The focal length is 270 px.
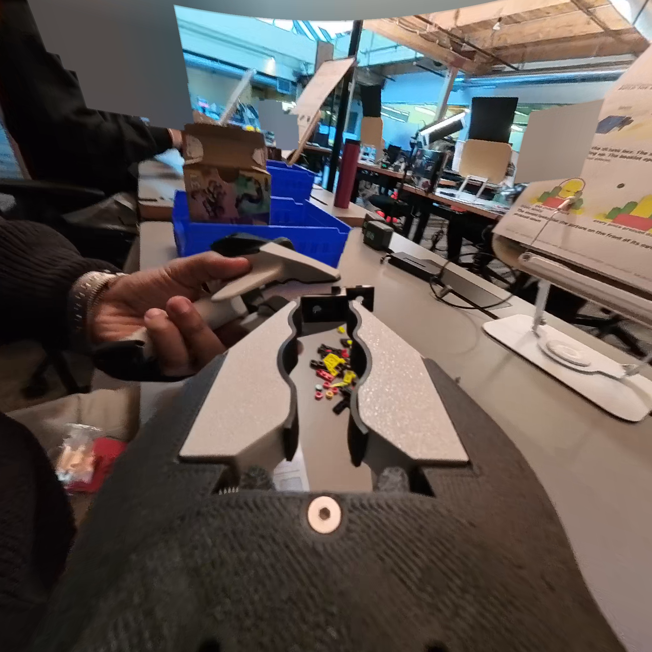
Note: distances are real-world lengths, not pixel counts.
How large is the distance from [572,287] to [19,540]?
571 millimetres

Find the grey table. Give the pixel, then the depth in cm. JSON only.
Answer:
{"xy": [441, 338], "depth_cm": 44.2}

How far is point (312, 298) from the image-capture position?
13.9 centimetres

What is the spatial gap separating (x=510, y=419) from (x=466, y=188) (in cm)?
224.6

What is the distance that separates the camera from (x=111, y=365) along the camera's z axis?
0.19 m

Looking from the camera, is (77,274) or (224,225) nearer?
(77,274)

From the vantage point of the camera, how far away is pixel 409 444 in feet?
0.22

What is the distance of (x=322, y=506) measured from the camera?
0.05 m

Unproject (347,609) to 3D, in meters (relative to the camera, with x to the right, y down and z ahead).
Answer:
(0.003, 0.041, 0.040)

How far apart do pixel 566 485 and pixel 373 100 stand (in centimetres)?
307.0

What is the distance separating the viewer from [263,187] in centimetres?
48.9

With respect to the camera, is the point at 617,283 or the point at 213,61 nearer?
the point at 617,283

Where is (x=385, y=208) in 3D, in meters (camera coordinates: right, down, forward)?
(0.674, -1.319, 3.075)

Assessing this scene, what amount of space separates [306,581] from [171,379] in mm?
205

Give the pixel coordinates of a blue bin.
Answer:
(303, 225)

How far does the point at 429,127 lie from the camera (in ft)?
6.44

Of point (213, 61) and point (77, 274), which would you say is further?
point (213, 61)

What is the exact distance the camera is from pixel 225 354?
9.4cm

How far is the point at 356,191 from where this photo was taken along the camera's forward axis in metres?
3.35
